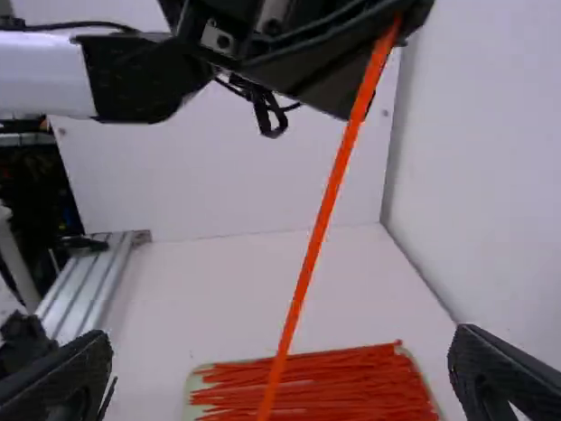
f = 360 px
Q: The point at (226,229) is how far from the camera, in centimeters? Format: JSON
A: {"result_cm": 93.3}
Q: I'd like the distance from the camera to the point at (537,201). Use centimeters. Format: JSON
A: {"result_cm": 50.1}
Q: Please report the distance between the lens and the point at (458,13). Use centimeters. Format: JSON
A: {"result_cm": 63.1}
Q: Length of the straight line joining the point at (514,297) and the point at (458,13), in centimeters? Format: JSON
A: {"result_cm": 49.8}
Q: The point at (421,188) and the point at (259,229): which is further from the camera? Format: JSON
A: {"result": "point at (259,229)"}
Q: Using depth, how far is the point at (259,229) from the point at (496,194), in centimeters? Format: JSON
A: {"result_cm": 55.6}
